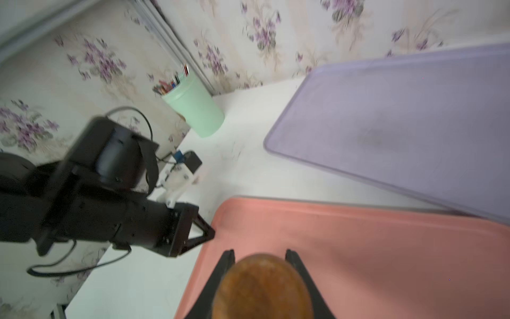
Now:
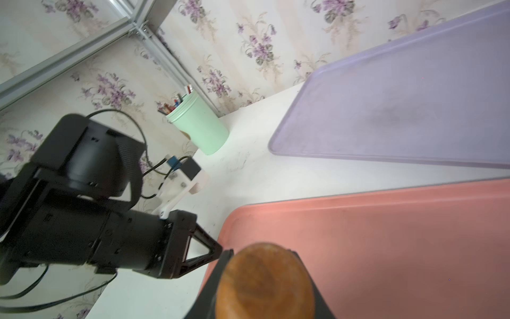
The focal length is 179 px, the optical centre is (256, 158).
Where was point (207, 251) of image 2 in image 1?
[202, 233]
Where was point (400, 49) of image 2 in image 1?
[396, 66]
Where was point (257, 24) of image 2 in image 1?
[263, 8]
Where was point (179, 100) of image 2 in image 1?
[176, 82]
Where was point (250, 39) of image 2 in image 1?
[253, 22]
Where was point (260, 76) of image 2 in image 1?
[260, 61]
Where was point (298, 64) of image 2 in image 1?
[299, 56]
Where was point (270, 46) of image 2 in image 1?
[273, 33]
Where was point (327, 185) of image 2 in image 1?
[311, 192]
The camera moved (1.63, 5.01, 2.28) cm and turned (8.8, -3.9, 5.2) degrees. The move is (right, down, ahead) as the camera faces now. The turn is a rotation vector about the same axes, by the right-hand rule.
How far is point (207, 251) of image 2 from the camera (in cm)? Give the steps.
Match in image 1: (202, 233)
Lens distortion: small, but non-square pixels can throw off triangulation
Depth by eye: about 28.1 cm
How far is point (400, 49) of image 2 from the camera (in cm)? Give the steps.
Match in image 1: (396, 66)
Lens distortion: small, but non-square pixels can throw off triangulation
Depth by eye: about 33.0 cm
